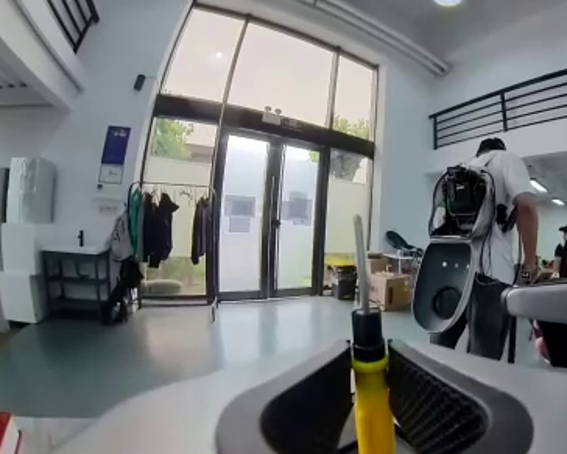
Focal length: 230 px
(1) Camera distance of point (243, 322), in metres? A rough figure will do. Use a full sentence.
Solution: The estimated depth of point (243, 322) from the camera is 2.75 m.
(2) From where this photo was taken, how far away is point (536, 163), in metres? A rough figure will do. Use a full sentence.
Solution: Point (536, 163) has a depth from the camera of 2.12 m.
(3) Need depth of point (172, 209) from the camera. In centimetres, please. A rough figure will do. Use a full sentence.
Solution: The z-distance from the camera to point (172, 209) is 285 cm.
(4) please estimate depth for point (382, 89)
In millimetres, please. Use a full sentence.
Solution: From the viewpoint of this photo, point (382, 89) is 3751 mm away.
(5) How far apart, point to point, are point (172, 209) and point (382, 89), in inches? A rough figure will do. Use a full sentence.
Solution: The Euclidean distance from point (172, 209) to point (382, 89) measures 157 in.
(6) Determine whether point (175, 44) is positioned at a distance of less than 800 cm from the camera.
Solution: yes
